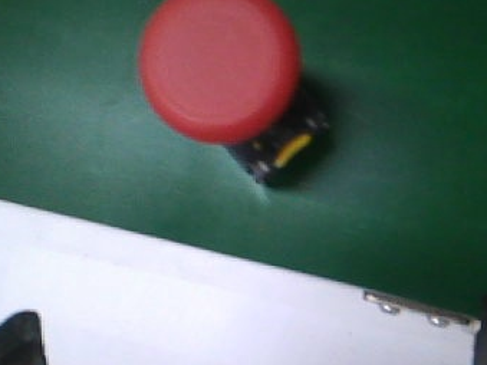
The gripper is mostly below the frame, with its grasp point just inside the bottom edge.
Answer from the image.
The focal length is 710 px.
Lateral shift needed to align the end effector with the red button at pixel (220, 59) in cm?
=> left by 1.2cm
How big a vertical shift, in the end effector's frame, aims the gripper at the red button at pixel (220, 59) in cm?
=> up by 3.6cm
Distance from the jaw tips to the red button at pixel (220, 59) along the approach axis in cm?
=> approx. 6.5cm
